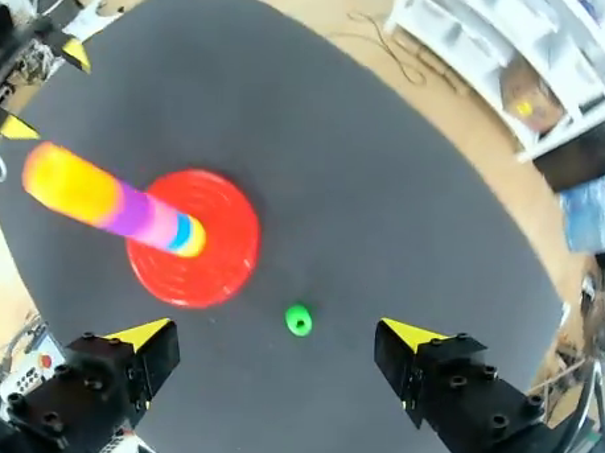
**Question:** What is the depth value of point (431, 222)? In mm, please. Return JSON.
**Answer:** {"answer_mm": 371}

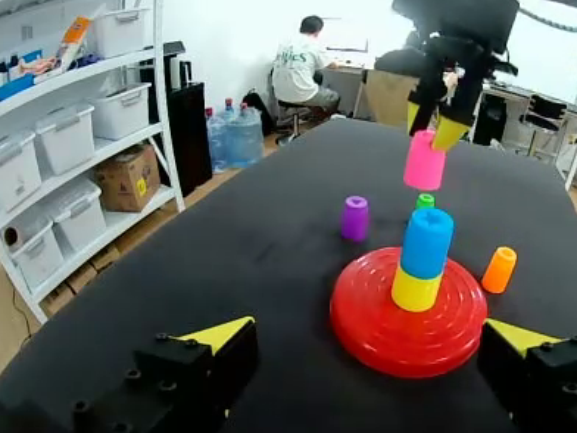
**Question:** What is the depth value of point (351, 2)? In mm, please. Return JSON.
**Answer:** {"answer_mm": 2717}

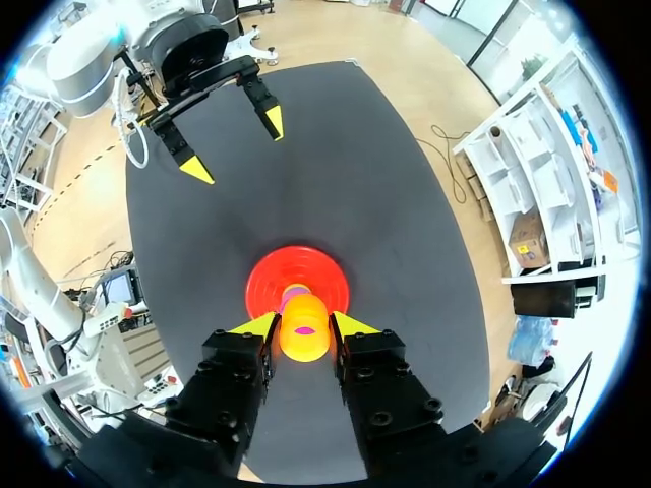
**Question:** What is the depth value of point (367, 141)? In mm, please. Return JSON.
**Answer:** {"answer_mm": 415}

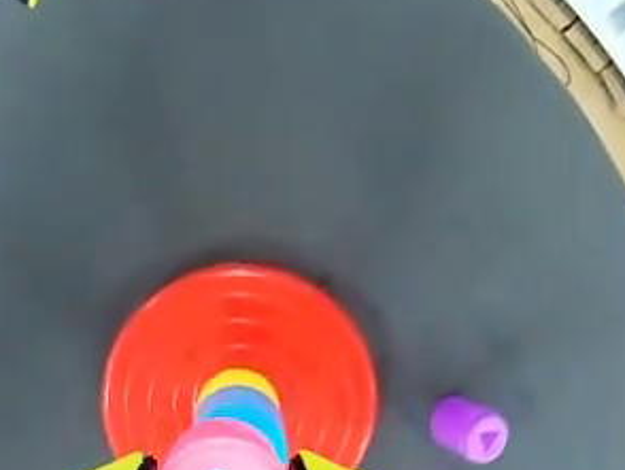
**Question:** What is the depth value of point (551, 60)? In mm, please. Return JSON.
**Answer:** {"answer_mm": 1260}

